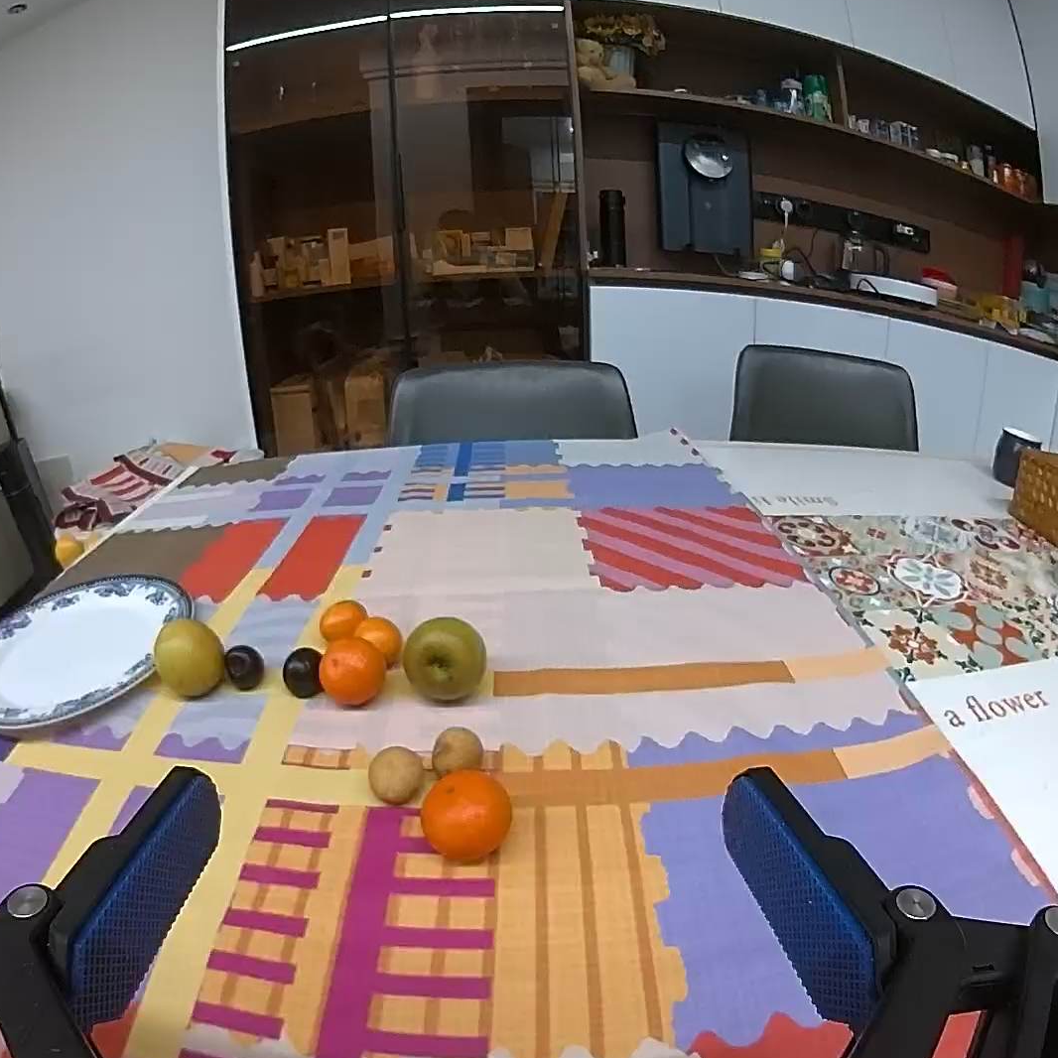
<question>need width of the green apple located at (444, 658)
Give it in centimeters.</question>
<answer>Close to 4.9 centimeters.</answer>
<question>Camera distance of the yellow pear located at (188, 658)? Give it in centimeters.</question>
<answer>Its depth is about 35.1 centimeters.</answer>
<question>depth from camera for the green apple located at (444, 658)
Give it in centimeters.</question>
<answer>About 34.0 centimeters from the camera.</answer>
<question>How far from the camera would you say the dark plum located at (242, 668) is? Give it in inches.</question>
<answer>It's 14.4 inches away.</answer>
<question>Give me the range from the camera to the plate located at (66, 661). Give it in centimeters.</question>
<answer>It's 40.0 centimeters away.</answer>
